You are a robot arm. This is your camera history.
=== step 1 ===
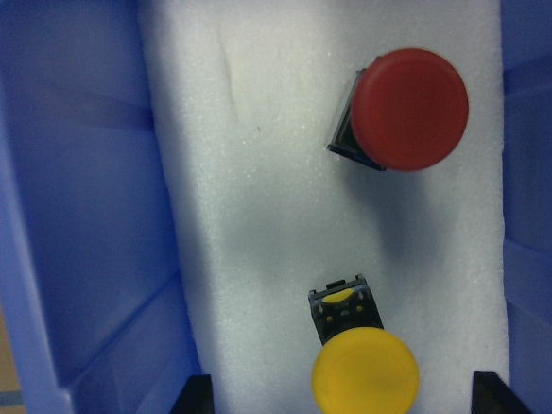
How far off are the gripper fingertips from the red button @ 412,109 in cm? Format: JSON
{"value_cm": 10.0}
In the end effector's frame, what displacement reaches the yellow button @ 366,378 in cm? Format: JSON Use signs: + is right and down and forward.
{"right_cm": 0.9, "down_cm": -0.7, "forward_cm": -0.8}
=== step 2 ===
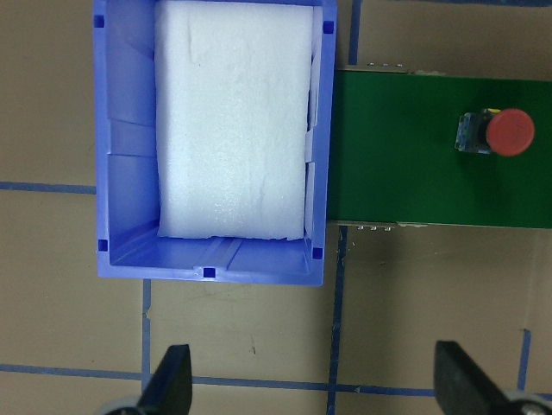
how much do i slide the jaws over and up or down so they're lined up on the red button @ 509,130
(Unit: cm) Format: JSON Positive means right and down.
{"right_cm": 17.0, "down_cm": -10.1}
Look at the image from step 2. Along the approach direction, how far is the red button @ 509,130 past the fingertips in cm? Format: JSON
{"value_cm": 17.2}
